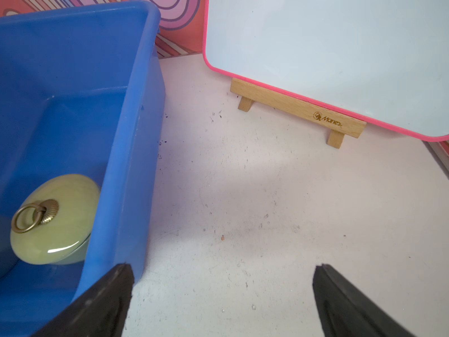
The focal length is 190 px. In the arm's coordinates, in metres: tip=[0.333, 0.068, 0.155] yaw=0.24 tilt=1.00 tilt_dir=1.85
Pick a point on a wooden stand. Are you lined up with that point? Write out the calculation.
Wooden stand: pixel (343, 124)
Going straight down, the gripper lands at: (234, 282)
Offset right in the picture ≈ 0.145 m
Offset up in the picture ≈ 0.169 m
Picture right, in the arm's axes = (cos(yaw), sin(yaw)) = (cos(0.24), sin(0.24)) = (0.971, 0.238)
Picture up, in the arm's axes = (-sin(yaw), cos(yaw)) = (-0.238, 0.971)
Move = offset right × picture right + offset up × picture up = 0.145 × (0.971, 0.238) + 0.169 × (-0.238, 0.971) = (0.101, 0.199) m
New position = tip + move = (0.333, 0.068) + (0.101, 0.199) = (0.434, 0.267) m
Distance to move = √(0.101² + 0.199²) = 0.223 m
Lined up (within 0.02 m)? 0.223 ≥ 0.02, so no
